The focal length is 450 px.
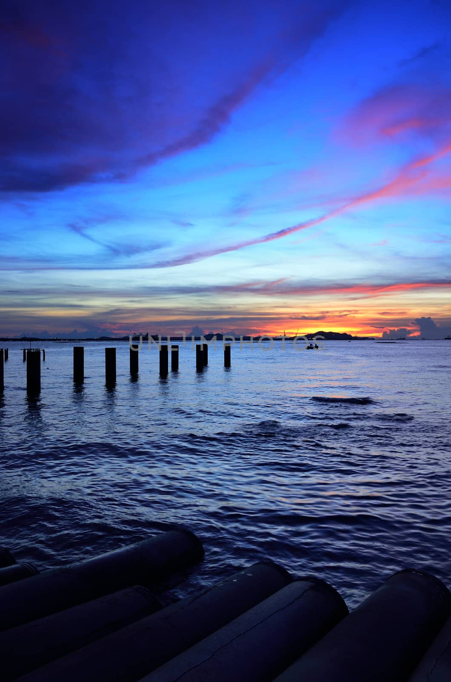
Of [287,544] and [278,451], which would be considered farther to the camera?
[278,451]

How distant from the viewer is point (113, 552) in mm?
4859

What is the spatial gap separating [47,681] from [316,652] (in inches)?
63.6

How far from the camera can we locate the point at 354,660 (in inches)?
109

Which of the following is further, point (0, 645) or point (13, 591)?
point (13, 591)

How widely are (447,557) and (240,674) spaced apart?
4.34 meters

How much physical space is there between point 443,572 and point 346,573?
3.86ft

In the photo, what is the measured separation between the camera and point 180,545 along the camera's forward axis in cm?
543

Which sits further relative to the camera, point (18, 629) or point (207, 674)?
point (18, 629)

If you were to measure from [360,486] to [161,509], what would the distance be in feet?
13.1

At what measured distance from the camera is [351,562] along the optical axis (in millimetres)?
5789

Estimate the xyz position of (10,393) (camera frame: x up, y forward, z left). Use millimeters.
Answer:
(-2927, 25312, 11970)

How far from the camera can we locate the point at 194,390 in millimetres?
27141

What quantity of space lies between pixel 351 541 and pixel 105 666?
14.5 feet

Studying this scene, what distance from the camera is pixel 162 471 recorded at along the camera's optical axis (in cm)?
1008

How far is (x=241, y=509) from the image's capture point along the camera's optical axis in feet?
25.2

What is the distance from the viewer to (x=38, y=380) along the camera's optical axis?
23656mm

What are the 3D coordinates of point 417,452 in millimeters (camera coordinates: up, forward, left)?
(-2923, 11891, -5033)

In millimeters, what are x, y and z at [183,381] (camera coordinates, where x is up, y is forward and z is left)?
(-2909, 32875, 3017)

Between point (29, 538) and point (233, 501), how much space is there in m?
3.33

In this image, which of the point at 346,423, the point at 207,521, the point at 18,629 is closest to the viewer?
the point at 18,629

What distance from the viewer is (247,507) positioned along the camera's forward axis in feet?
25.5

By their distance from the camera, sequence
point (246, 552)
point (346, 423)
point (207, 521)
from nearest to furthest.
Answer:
point (246, 552) → point (207, 521) → point (346, 423)
